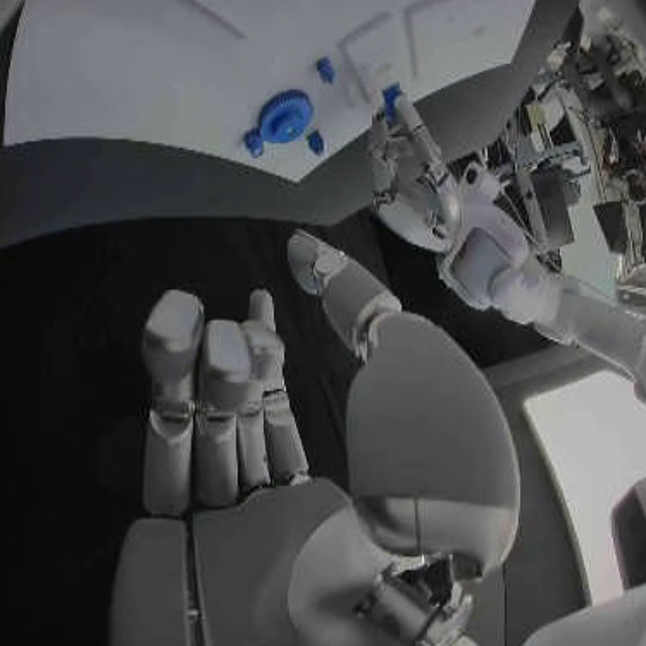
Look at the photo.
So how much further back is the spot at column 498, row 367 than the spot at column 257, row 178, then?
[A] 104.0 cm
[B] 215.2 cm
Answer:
B
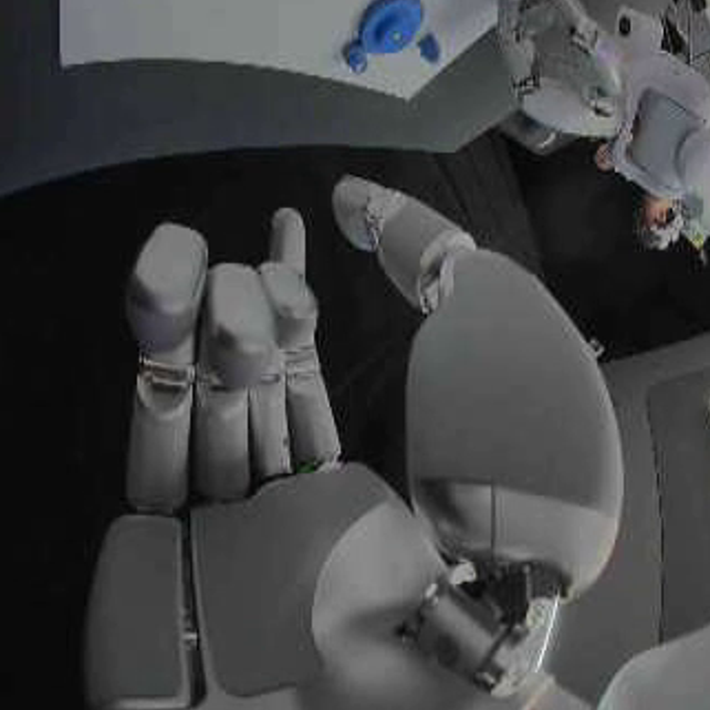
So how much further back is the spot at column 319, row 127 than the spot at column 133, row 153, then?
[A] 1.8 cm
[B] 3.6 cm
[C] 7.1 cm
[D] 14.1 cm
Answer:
D
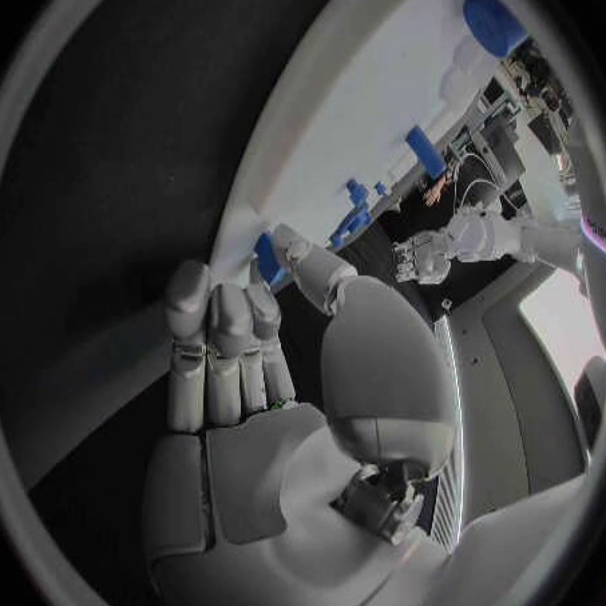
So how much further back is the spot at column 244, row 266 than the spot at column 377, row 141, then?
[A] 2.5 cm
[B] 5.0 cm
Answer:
B
